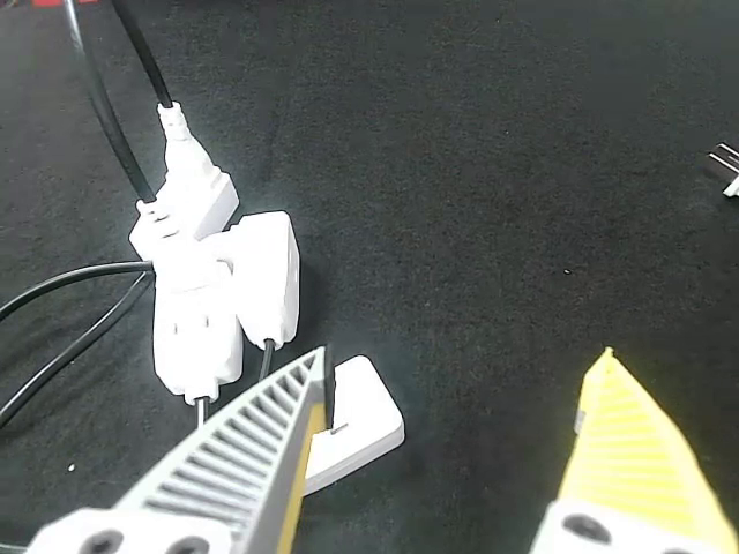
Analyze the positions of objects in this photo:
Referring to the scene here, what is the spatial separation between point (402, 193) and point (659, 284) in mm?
116

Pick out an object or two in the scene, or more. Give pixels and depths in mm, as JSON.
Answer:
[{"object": "separate white block", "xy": [359, 426], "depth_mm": 170}]

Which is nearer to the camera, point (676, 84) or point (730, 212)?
point (730, 212)

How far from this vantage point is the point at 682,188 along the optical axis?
0.790 feet

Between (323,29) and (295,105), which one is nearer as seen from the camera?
(295,105)

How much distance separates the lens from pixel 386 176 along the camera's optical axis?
0.260 meters

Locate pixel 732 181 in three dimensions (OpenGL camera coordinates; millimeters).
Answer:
(171, 40, -239)

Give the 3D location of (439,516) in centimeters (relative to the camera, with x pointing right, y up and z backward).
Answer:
(2.7, -8.0, -17.1)

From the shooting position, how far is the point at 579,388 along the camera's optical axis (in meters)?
0.191

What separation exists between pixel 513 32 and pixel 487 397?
0.234 meters

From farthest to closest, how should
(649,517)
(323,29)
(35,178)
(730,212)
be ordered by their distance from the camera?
(323,29)
(35,178)
(730,212)
(649,517)

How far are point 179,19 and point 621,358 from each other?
33.9 centimetres

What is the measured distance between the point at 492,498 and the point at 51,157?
0.906 feet

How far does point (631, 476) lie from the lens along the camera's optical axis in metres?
0.085

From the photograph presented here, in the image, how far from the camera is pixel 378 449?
0.174m

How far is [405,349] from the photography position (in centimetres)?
20.5

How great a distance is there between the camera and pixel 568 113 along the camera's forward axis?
0.904ft

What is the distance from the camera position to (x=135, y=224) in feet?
0.837
